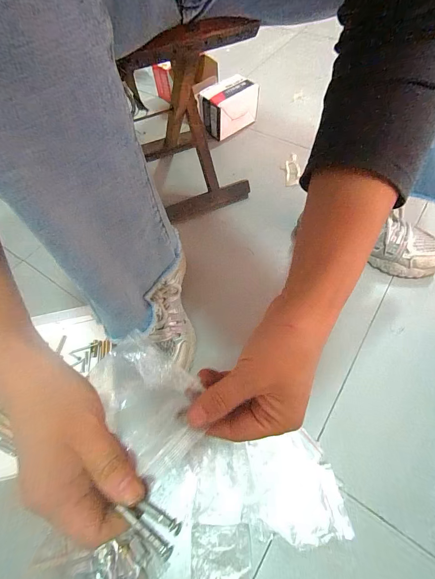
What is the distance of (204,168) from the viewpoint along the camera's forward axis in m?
0.577

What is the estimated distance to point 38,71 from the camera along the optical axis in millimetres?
130

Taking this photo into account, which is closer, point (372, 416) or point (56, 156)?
point (56, 156)

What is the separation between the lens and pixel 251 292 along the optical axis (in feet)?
1.716

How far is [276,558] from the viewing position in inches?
12.50

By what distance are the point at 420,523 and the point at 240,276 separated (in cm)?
41.0

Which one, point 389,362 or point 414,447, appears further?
point 389,362

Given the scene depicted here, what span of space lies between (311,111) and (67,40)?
79.1 cm

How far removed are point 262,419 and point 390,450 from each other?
0.300m

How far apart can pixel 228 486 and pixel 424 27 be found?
0.443 meters

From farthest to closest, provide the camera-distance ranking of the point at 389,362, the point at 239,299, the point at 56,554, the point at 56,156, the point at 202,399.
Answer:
1. the point at 239,299
2. the point at 389,362
3. the point at 56,554
4. the point at 202,399
5. the point at 56,156

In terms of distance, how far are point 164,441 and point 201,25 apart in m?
0.453

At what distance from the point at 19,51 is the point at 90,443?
197mm

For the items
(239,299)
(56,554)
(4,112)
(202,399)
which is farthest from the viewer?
(239,299)

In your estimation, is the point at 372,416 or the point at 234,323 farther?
the point at 234,323

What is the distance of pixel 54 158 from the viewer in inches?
6.20

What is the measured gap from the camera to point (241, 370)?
0.584ft

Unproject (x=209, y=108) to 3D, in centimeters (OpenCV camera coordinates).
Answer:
(-1.8, -42.1, 66.2)

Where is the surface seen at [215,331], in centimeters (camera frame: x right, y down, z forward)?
(-0.4, 7.2, 48.7)

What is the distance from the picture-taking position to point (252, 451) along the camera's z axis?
0.356m

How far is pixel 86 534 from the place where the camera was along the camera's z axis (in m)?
0.148

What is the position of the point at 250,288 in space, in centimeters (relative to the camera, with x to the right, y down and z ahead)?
(6.0, -0.1, 52.6)

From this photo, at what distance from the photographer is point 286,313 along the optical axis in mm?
176
